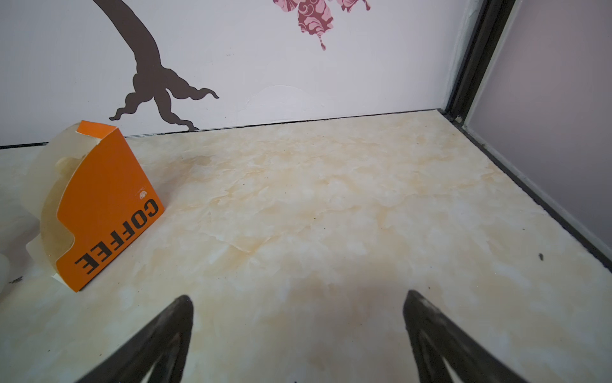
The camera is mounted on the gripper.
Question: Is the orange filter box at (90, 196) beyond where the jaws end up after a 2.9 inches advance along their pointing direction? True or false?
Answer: true

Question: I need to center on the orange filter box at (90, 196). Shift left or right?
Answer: left

